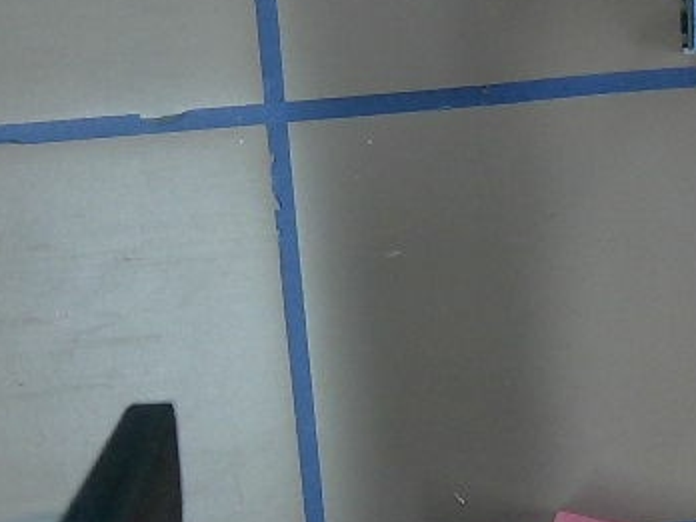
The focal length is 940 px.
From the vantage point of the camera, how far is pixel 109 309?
46.3 cm

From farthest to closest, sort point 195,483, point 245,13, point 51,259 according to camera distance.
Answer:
1. point 195,483
2. point 51,259
3. point 245,13

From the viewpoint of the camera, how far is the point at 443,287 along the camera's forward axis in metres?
0.461

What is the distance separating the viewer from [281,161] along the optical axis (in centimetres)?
44.5

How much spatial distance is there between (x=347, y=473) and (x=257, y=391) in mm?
63

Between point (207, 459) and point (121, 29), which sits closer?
point (121, 29)

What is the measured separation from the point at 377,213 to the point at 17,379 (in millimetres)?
195

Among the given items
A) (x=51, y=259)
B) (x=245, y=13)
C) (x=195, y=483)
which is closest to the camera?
(x=245, y=13)

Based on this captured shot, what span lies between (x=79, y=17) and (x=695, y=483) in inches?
15.15

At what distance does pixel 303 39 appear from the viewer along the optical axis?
430 mm

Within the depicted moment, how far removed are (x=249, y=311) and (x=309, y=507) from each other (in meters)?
0.109

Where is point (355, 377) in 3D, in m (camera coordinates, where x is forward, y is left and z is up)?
(0.473, -0.004, -0.058)

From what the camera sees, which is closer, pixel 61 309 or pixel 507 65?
pixel 507 65

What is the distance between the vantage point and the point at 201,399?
47.6 centimetres

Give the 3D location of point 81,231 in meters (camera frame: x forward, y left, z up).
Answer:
(0.453, 0.127, 0.015)

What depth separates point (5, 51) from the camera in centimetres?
43.1

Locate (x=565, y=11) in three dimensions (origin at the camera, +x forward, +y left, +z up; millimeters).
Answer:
(427, -101, 117)

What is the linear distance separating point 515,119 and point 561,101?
0.077ft

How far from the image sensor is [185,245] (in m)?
0.455

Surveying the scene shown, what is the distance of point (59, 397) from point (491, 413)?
0.215 m

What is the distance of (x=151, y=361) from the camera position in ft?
1.543

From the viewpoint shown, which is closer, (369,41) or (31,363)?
(369,41)

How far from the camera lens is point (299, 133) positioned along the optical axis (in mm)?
441
